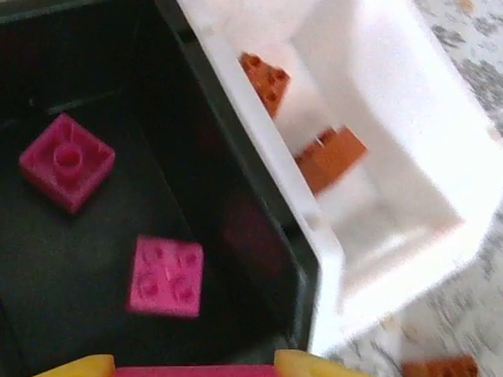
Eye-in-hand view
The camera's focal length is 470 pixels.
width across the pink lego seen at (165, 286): 32mm
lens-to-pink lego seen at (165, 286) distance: 213mm
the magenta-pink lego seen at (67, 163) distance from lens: 221mm
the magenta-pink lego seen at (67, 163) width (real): 35mm
